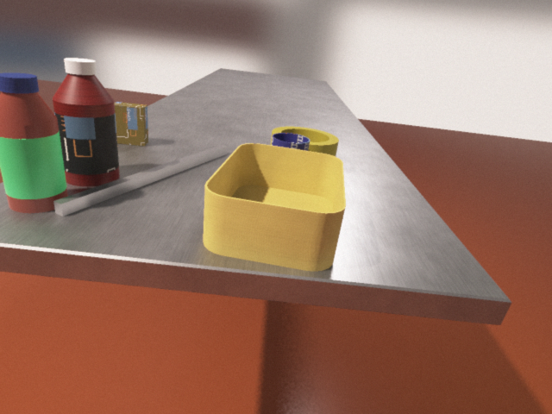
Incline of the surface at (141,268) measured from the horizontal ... 90 degrees
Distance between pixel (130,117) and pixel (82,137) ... 0.171 m
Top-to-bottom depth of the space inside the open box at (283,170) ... 0.056 m
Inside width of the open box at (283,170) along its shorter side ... 0.123 m
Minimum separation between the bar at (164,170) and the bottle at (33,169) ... 0.007 m
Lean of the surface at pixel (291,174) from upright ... 0 degrees
